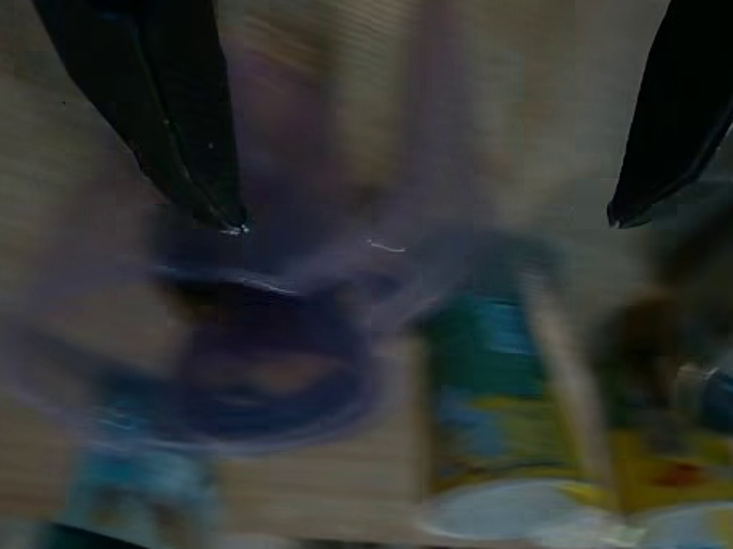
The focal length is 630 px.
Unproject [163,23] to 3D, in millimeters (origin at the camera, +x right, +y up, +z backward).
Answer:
(-22, 28, -70)

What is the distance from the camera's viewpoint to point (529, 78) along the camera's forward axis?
0.208 m

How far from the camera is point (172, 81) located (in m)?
0.075

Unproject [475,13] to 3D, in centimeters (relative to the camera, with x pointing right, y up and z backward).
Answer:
(3.2, 7.7, -18.7)

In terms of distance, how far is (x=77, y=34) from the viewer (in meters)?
0.067

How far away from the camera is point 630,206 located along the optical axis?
0.102 m

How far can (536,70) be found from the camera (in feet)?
0.674

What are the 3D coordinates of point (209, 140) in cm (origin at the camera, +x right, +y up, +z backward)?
(-2.2, 1.9, -9.0)

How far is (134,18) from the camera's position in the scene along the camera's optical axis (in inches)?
2.54

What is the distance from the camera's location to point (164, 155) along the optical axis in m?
0.082

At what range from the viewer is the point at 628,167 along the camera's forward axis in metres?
0.104

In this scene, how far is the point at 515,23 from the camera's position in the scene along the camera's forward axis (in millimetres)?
191
